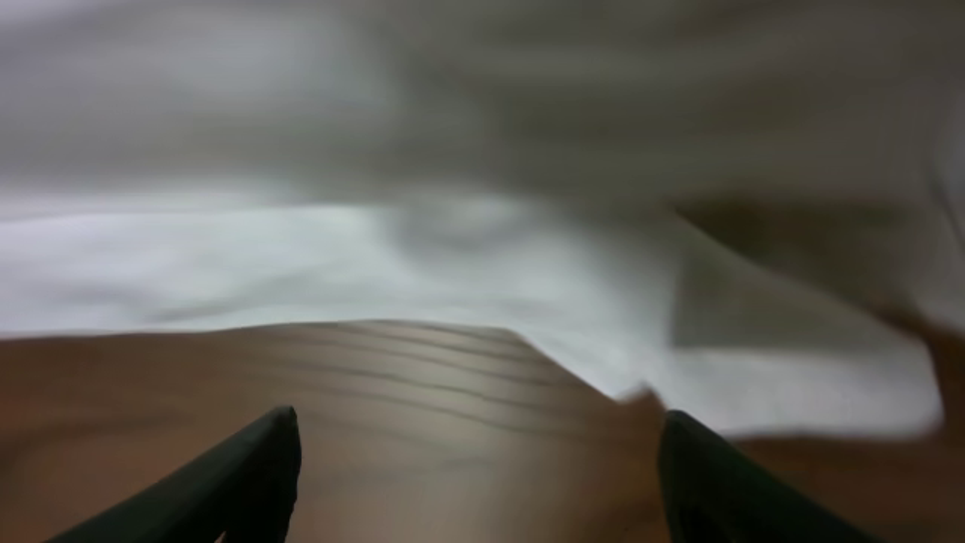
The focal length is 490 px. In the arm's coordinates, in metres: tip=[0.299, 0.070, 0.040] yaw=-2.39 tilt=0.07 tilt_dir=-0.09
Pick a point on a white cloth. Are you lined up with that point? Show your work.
White cloth: at (631, 180)
Going straight down, the gripper lands at: (487, 320)
Error right in the picture: about 0.036 m
Error up in the picture: about 0.043 m
Picture right, in the arm's axes = (cos(yaw), sin(yaw)) = (cos(-2.39), sin(-2.39)) = (-0.731, -0.683)
Picture up, in the arm's axes = (-sin(yaw), cos(yaw)) = (0.683, -0.731)
Move = error right * picture right + error up * picture up = 0.036 * (-0.731, -0.683) + 0.043 * (0.683, -0.731) = (0.003, -0.056) m
Goal = tip + move = (0.299, 0.070) + (0.003, -0.056) = (0.302, 0.014) m
Length of the move = sqrt(0.003^2 + (-0.056)^2) = 0.056 m
Lined up (within 0.02 m)? 0.056 >= 0.02, so no
